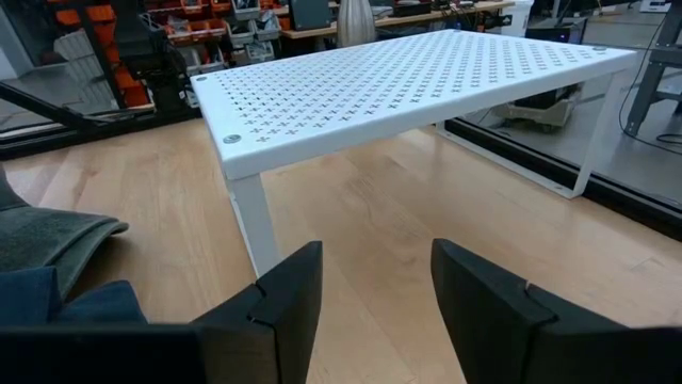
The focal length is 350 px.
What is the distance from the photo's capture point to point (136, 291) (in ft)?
0.939

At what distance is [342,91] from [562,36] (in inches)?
98.87

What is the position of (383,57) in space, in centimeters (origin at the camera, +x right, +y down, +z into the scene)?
(3.9, -13.3, 33.4)

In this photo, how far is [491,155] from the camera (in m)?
0.429

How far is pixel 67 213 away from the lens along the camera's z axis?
0.312 meters

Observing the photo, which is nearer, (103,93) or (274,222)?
(274,222)

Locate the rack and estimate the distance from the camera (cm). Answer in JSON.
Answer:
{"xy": [405, 79], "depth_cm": 25.6}

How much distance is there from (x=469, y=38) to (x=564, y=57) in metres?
0.123

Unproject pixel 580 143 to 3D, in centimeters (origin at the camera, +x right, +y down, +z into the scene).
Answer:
(155.3, -33.0, 222.8)

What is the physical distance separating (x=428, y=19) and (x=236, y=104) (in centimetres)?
269.8

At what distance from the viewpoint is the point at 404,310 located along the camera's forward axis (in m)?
0.251

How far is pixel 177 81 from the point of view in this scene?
63.3cm

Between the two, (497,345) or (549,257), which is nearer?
(497,345)

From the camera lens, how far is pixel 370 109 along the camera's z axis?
0.208 metres

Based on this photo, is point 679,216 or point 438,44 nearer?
point 679,216

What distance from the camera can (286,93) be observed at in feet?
0.837

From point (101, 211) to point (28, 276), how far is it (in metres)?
0.210

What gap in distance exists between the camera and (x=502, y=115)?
253.4 centimetres
